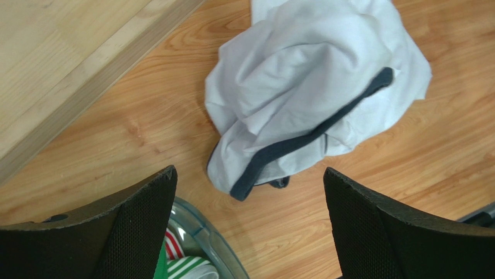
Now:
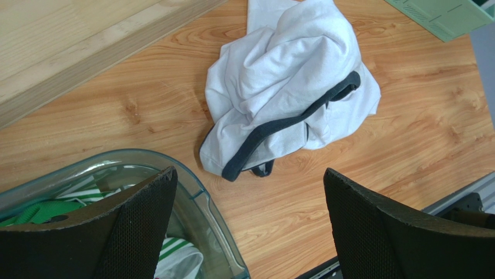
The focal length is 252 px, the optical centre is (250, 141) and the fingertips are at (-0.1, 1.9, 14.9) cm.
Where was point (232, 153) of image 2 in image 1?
[238, 174]
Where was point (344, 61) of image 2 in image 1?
[357, 75]
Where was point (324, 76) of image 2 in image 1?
[330, 97]
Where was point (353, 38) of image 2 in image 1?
[370, 40]
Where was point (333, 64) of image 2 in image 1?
[340, 81]
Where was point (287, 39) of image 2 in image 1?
[283, 45]
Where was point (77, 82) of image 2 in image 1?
[77, 113]
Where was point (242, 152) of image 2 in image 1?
[247, 174]
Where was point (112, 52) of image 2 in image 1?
[100, 79]
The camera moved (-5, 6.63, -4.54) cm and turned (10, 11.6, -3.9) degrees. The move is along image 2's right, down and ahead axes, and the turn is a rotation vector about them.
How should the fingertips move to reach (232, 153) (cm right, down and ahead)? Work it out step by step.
In image 1: (238, 174)
Lens distortion: small
Without the rotation = (238, 174) rotated by (-10, -11.6, 3.9) degrees = (180, 219)
Disparity in y = 219 - 153 = 66 px
Pixels from centre = 219 - 141 = 78 px
Depth = (focal length * move down - pixels from centre * move ahead) / disparity = (252 * 6.63 - 78 * (-4.54)) / 66 = (1670.76 - (-354.12)) / 66 = 2024.88 / 66 = 30.7 cm
Right of the camera = (x - centre x) * depth / focal length = (232 - 250) * 30.7 / 252 = -2.2 cm
Down from the camera = (y - centre y) * depth / focal length = (153 - 141) * 30.7 / 252 = 1.5 cm
From the fingertips = (right, down, depth) - fingertips = (-2.2, 1.5, 30.7) - (-0.1, 1.9, 14.9) = (-2.1, -0.4, 15.8) cm
Between the fingers? no
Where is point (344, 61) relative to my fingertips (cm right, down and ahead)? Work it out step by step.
In image 1: (357, 75)
Lens distortion: small
Without the rotation = (357, 75) rotated by (-10, -11.6, 3.9) degrees = (301, 128)
Disparity in y = 128 - 61 = 67 px
Pixels from centre = 128 - 141 = -13 px
Depth = (focal length * move down - pixels from centre * move ahead) / disparity = (252 * 6.63 - (-13) * (-4.54)) / 67 = (1670.76 - 59.02) / 67 = 1611.74 / 67 = 24.1 cm
Right of the camera: about 9.0 cm
Down from the camera: about -7.8 cm
From the fingertips = (right, down, depth) - fingertips = (9.0, -7.8, 24.1) - (-0.1, 1.9, 14.9) = (9.1, -9.7, 9.2) cm
Between the fingers? no
